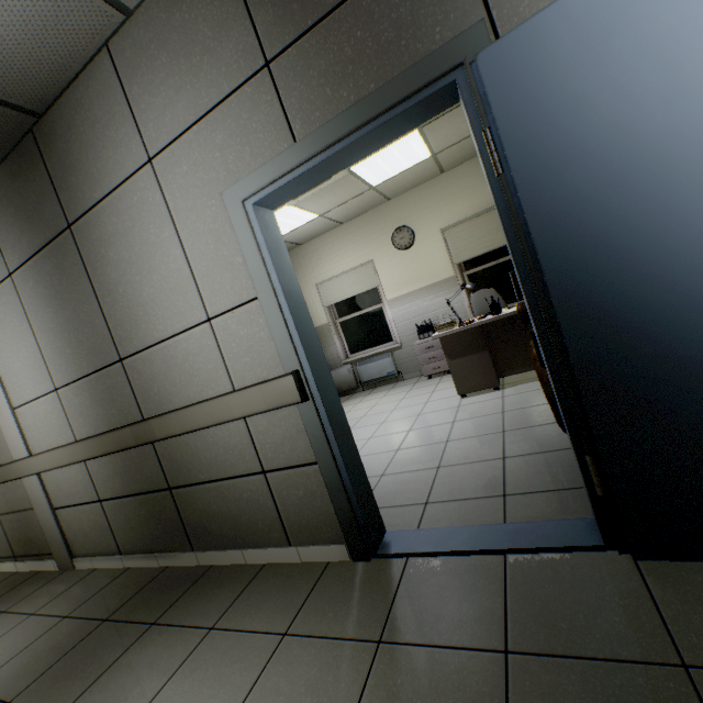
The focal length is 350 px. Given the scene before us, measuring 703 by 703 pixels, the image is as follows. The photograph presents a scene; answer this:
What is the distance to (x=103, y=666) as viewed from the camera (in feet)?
6.16

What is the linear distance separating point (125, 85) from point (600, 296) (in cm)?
272

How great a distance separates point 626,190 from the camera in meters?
1.17

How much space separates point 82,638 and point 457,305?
6.09 meters

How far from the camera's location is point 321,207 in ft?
18.4

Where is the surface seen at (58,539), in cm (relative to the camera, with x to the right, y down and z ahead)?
(-276, 178, 332)

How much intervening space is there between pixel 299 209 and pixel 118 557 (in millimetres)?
4778

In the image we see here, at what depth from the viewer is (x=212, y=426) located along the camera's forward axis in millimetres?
2230

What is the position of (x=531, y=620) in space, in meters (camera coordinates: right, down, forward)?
(0.68, 1.01, 1.33)

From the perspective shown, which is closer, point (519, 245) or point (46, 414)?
point (519, 245)

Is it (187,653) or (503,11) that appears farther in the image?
(187,653)

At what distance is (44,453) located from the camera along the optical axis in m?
3.09

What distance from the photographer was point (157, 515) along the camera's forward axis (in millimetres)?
2705

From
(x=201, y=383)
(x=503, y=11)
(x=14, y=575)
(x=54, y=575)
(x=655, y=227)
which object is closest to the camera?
(x=655, y=227)

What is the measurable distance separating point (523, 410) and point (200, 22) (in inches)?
144

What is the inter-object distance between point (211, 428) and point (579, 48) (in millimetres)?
2523

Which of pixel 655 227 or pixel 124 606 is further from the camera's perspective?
pixel 124 606

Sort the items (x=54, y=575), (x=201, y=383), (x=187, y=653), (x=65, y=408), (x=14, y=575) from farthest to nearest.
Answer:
(x=14, y=575)
(x=54, y=575)
(x=65, y=408)
(x=201, y=383)
(x=187, y=653)

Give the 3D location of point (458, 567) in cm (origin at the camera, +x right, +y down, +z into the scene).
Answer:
(52, 105, 171)

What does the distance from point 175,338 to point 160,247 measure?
1.88ft

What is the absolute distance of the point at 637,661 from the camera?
1082 mm

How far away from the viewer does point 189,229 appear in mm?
2074

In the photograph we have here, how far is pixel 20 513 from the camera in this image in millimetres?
3574
